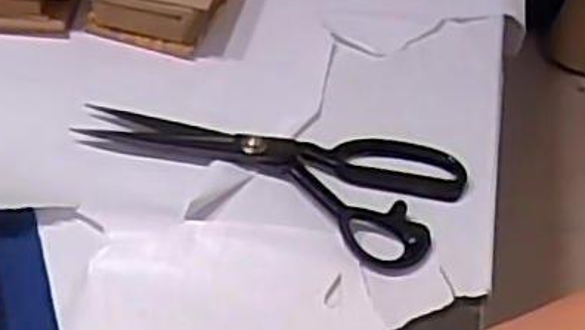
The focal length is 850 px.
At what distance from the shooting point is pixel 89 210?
0.503 m

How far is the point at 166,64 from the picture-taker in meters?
0.613

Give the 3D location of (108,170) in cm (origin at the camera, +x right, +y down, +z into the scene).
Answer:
(-11.5, 0.4, 53.3)

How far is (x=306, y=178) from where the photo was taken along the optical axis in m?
0.530

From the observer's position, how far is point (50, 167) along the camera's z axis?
1.719 feet

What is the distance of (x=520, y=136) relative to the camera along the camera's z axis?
1.622 metres

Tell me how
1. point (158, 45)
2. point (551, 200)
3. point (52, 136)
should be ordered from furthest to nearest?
point (551, 200), point (158, 45), point (52, 136)

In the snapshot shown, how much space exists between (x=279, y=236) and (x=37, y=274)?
140mm

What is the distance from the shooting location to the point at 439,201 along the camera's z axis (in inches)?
21.10

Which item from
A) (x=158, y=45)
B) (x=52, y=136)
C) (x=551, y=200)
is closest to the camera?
(x=52, y=136)

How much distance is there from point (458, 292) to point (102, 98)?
26.4 cm

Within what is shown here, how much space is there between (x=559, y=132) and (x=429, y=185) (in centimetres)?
121.1

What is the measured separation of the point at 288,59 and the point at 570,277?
0.992 metres

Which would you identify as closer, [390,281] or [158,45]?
[390,281]

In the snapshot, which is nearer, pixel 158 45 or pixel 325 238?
pixel 325 238

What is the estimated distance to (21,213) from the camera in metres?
0.489

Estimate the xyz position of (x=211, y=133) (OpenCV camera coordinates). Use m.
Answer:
(-0.052, -0.020, 0.553)

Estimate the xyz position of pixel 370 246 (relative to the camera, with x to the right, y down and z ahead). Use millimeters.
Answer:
(47, 49, 506)

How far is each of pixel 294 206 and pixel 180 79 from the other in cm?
14.5

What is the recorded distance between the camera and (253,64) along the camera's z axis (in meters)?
0.617

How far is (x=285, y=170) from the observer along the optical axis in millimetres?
539

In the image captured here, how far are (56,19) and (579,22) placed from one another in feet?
4.894
